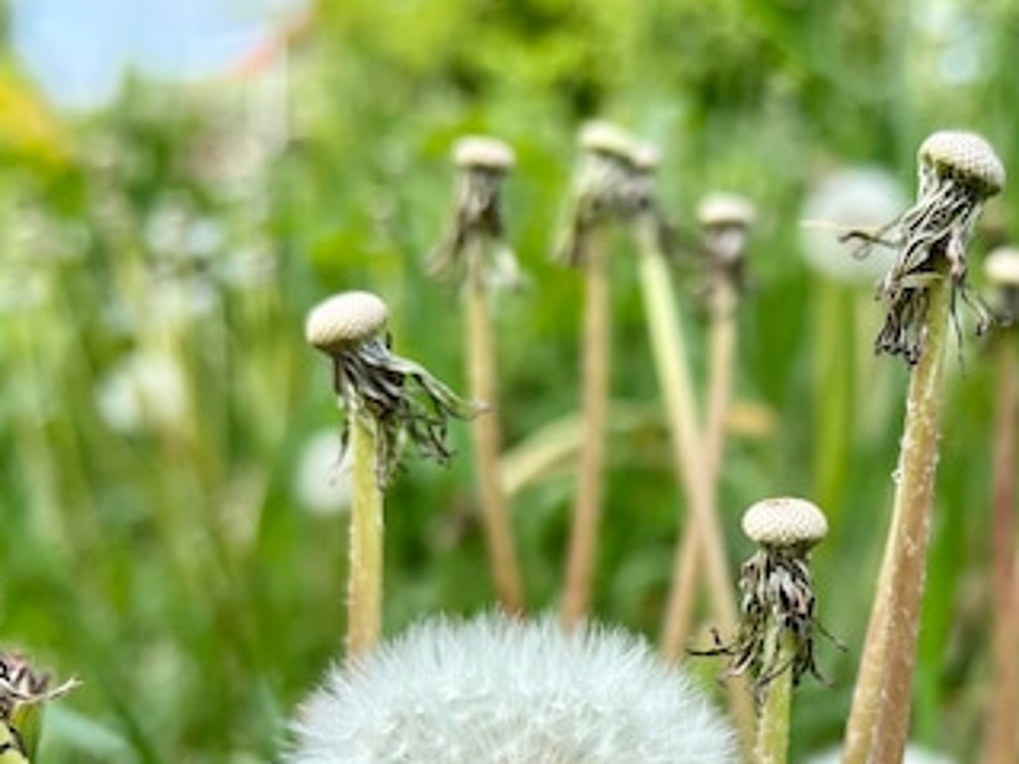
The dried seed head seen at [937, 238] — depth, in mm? Approximately 265 mm
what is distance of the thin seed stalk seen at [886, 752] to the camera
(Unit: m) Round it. Approximately 0.28 m
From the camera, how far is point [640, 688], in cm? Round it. Approximately 29 cm
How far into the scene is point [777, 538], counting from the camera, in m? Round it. Approximately 0.26 m
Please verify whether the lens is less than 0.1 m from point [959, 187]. Nope
